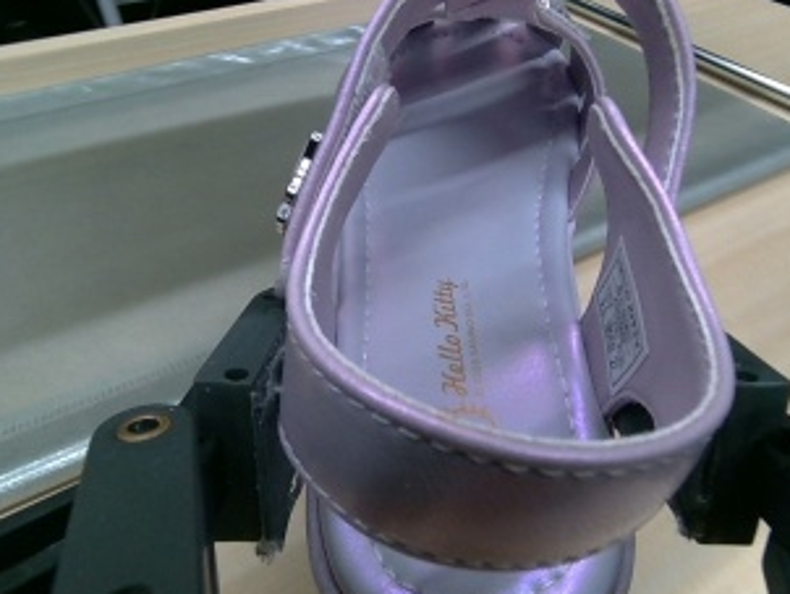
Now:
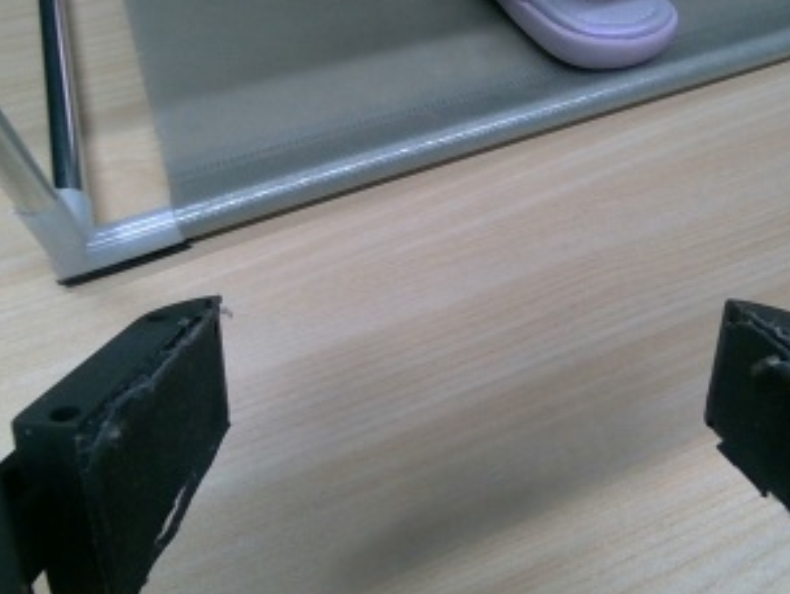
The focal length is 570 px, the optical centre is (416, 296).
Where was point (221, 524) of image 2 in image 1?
out of view
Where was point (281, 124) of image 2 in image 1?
[28, 395]
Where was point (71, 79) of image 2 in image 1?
out of view
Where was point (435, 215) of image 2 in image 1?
hidden
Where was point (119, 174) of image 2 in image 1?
out of view
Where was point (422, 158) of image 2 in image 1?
hidden
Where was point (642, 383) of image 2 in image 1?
out of view
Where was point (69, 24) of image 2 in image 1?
out of view
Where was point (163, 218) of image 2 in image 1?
out of view
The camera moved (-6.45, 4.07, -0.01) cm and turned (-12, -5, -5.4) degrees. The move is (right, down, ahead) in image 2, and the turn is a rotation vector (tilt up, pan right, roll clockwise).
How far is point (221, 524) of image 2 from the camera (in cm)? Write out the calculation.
In image 1: out of view, so can't triangulate
Depth ≈ 12.9 cm
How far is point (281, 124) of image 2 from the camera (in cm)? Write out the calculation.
In image 1: (28, 395)
Lens distortion: small
Corrected for the turn = (28, 395) rotated by (12, 5, 5.4) degrees = (98, 240)
Parallax in x = 98 - 281 = -183 px
Pixels from centre = 98 - 416 = -318 px
Depth = (focal length · move right - pixels from centre · move ahead) / parallax = (570 · (-6.45) - (-318) · (-0.01)) / (-183) = (-3676.5 - 3.18) / (-183) = -3679.68 / (-183) = 20.1 cm
